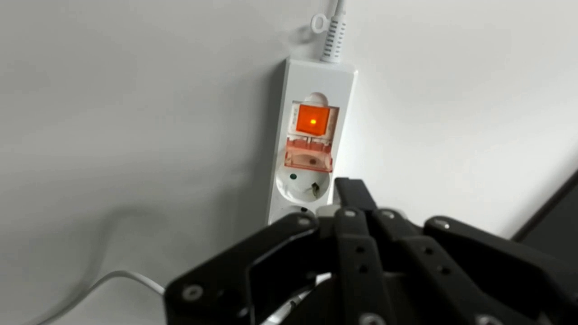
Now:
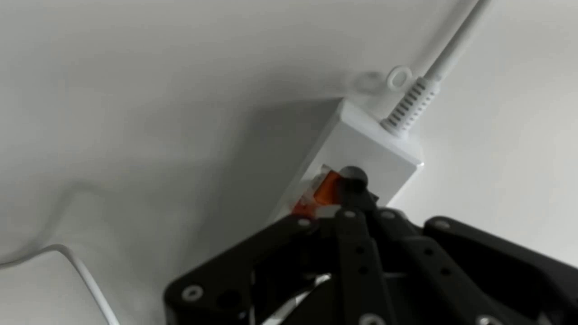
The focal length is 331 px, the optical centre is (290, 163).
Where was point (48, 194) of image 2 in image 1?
[91, 230]
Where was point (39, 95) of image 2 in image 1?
[72, 141]
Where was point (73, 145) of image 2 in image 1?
[109, 176]
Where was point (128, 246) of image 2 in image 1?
[174, 252]
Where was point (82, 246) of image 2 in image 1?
[131, 268]
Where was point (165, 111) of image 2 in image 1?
[185, 122]
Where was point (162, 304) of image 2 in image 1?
on the gripper
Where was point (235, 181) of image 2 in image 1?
[254, 161]
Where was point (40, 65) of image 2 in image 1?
[69, 115]
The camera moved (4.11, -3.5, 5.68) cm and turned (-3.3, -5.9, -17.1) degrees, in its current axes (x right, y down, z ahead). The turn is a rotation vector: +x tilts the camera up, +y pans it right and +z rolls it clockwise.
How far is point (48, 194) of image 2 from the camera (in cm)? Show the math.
Match in image 1: (91, 230)
Lens distortion: small
Corrected for the turn = (91, 230) rotated by (3.3, 5.9, 17.1) degrees = (128, 155)
Parallax in x = 128 - 48 = 80 px
Pixels from centre = 128 - 290 = -162 px
Depth = (focal length × move right - pixels from centre × move ahead) / parallax = (331 × 4.11 - (-162) × 5.68) / 80 = (1360.41 - (-920.16)) / 80 = 2280.57 / 80 = 28.5 cm
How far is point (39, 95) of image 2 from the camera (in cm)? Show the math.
Match in image 1: (72, 141)
Lens distortion: small
Corrected for the turn = (72, 141) rotated by (3.3, 5.9, 17.1) degrees = (133, 68)
Parallax in x = 133 - 39 = 94 px
Pixels from centre = 133 - 290 = -157 px
Depth = (focal length × move right - pixels from centre × move ahead) / parallax = (331 × 4.11 - (-157) × 5.68) / 94 = (1360.41 - (-891.76)) / 94 = 2252.17 / 94 = 24.0 cm
